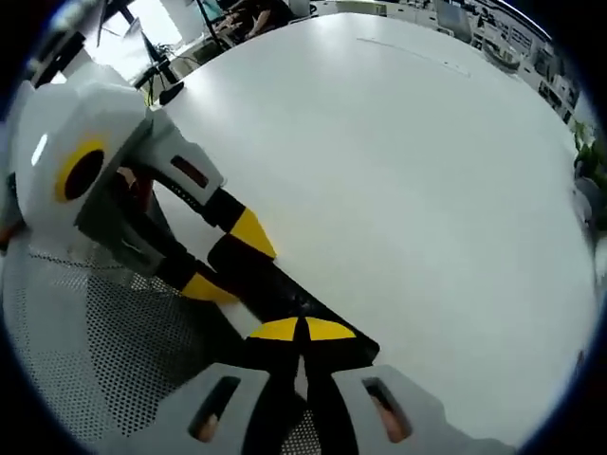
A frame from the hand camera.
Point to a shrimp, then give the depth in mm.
I can't answer that: there isn't a shrimp in the photo.
